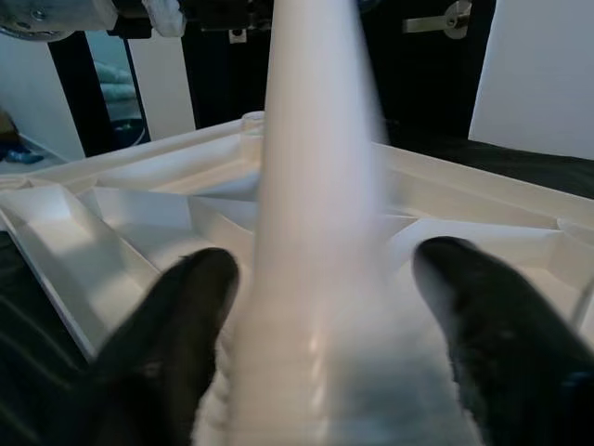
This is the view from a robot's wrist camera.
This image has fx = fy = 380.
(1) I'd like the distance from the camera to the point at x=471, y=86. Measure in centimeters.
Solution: 53.0cm
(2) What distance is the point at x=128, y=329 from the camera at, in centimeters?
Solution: 6.6cm
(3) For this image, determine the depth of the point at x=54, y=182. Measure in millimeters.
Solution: 348mm
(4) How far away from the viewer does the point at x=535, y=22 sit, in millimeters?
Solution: 465mm
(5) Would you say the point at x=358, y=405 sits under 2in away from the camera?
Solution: no
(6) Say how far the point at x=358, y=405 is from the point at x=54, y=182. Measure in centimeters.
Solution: 36.7cm
